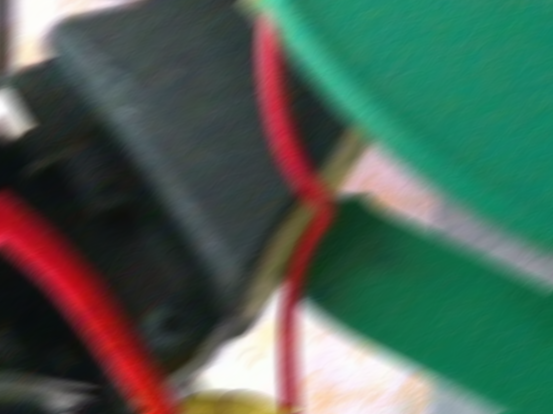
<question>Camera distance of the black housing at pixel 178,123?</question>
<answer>3.4 inches.</answer>
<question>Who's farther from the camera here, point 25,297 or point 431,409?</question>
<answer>Point 431,409.</answer>
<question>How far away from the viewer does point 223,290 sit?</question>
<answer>3.2 inches.</answer>
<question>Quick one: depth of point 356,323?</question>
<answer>3.9 inches.</answer>
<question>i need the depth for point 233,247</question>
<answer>3.1 inches.</answer>
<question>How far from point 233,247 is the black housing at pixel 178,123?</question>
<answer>0.9 inches.</answer>
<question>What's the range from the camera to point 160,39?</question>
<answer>3.7 inches.</answer>
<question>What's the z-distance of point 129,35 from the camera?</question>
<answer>3.6 inches.</answer>
